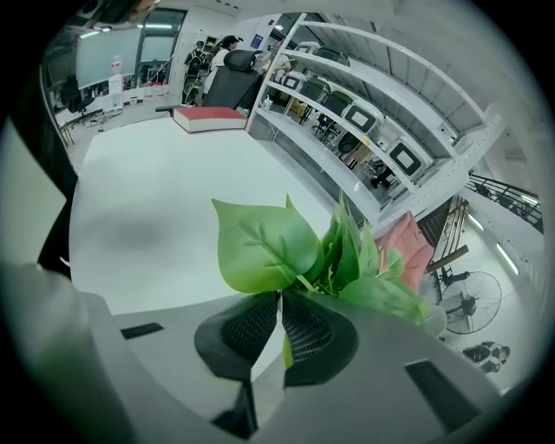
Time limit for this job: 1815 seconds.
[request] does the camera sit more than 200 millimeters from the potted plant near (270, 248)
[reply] No.
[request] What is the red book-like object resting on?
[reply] A white tabletop
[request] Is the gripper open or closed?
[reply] Nearly closed
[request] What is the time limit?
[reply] 1815 seconds
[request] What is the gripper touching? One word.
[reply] Plant
